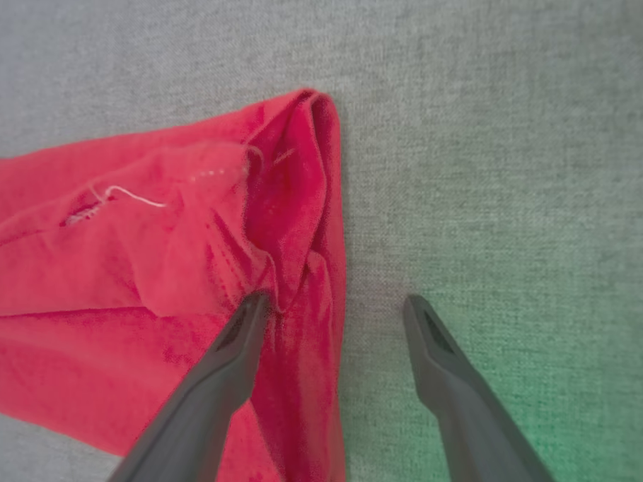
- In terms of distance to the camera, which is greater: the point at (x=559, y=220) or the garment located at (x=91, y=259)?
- The garment located at (x=91, y=259).
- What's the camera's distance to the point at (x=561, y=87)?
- 9.4cm.
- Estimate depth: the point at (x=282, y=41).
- 12.5cm.
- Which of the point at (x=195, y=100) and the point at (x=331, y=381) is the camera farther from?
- The point at (x=195, y=100).
